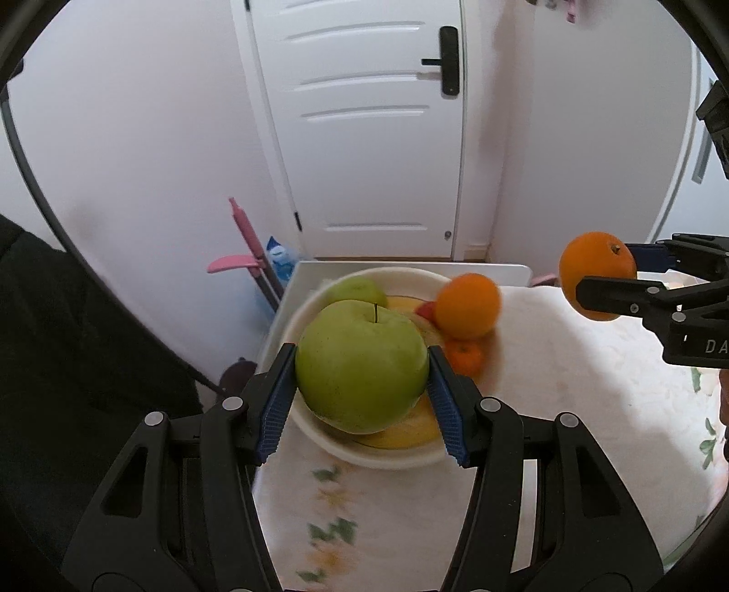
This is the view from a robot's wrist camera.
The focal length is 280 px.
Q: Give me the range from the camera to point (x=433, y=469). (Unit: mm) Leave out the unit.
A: 182
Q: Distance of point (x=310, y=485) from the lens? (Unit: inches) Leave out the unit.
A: 7.0
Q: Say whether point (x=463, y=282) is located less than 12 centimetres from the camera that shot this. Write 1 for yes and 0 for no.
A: 0
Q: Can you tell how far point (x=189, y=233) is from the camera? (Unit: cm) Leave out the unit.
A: 66.3
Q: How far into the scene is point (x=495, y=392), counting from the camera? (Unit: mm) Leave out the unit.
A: 193
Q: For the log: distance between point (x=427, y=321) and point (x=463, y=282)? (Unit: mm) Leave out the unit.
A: 45
